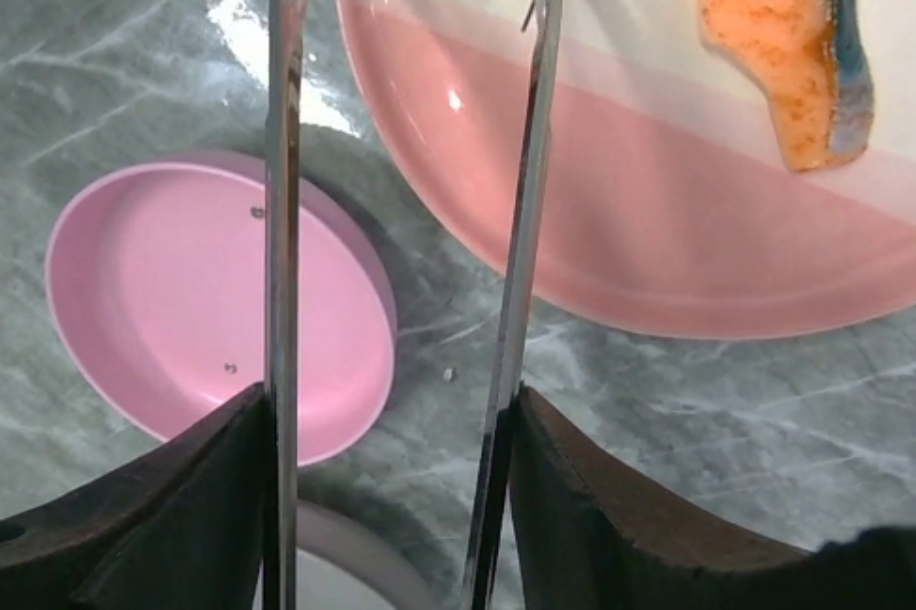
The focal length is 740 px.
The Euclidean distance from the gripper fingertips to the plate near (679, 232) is 11 centimetres.
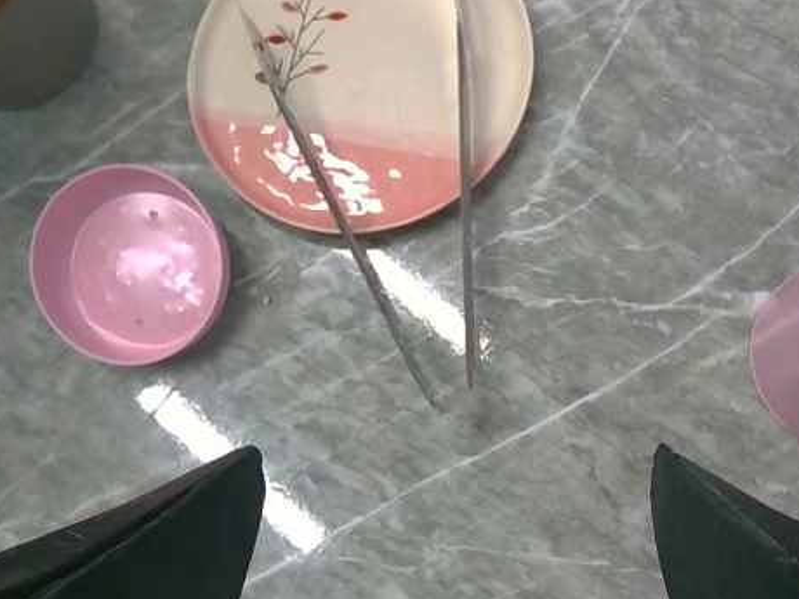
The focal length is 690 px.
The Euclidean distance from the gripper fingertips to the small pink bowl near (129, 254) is 34 centimetres.
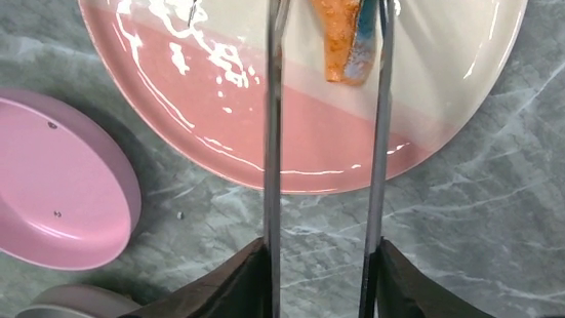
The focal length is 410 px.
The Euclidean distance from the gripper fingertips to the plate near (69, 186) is 18 centimetres.
